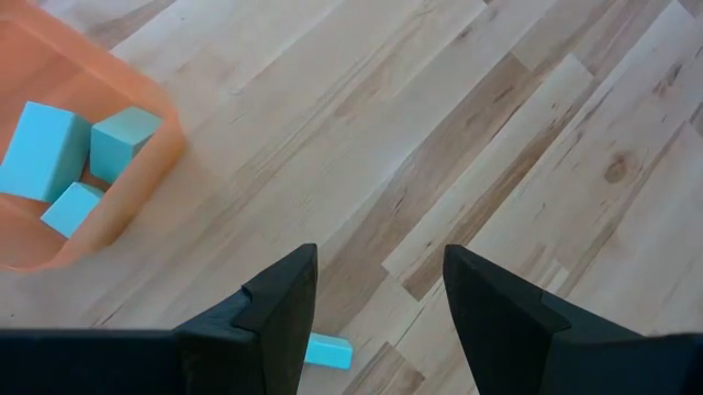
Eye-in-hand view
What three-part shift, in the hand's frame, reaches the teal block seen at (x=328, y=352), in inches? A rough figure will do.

left by 1, then down by 5, then forward by 4

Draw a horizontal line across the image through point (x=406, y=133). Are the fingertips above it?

no

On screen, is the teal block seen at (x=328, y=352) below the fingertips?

yes

